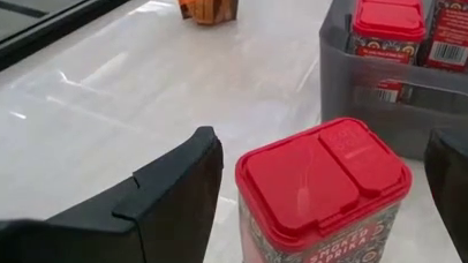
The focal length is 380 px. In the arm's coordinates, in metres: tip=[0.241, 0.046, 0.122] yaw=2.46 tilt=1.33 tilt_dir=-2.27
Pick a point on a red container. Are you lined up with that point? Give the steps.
Red container: at (318, 200)
Going straight down, the gripper lands at: (313, 221)
Gap right in the picture ≈ 0.002 m
Gap up in the picture ≈ 0.008 m
Picture right, in the arm's axes = (cos(yaw), sin(yaw)) = (cos(2.46), sin(2.46)) = (-0.777, 0.630)
Picture up, in the arm's axes = (-sin(yaw), cos(yaw)) = (-0.630, -0.777)
Move = gap right × picture right + gap up × picture up = 0.002 × (-0.777, 0.630) + 0.008 × (-0.630, -0.777) = (-0.007, -0.005) m
New position = tip + move = (0.241, 0.046) + (-0.007, -0.005) = (0.234, 0.041) m
Length of the move = √((-0.007)² + (-0.005)²) = 0.009 m
Lined up (within 0.02 m)? 0.009 < 0.02, so yes
